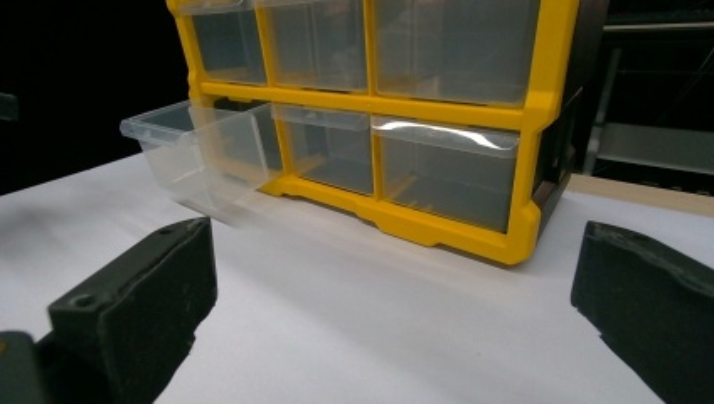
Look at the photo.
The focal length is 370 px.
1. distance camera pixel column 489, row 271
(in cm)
27.7 centimeters
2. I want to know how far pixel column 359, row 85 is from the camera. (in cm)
29.9 centimeters
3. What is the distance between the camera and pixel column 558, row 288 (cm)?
25.5 centimeters
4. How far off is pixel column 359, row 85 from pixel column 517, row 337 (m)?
0.216 meters
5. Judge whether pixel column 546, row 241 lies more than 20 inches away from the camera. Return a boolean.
false
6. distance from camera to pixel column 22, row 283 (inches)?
12.3 inches
